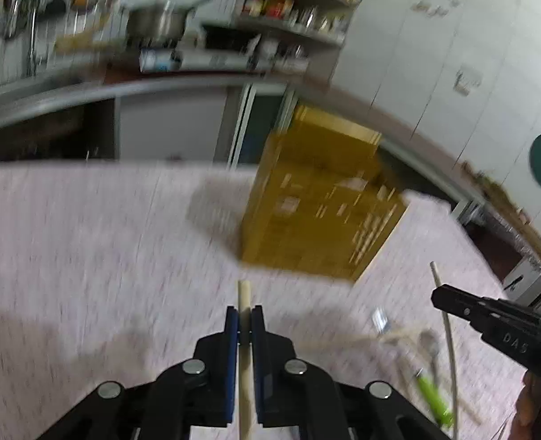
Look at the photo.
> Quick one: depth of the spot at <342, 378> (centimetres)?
Close to 23.2 cm.
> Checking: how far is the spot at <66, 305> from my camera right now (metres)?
About 0.195 m from the camera.
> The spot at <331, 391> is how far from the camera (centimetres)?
6.2 cm or so.
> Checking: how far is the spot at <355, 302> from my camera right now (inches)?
I'd say 12.4 in.
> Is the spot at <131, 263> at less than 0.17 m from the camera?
no
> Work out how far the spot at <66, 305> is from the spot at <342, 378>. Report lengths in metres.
Around 0.277 m.
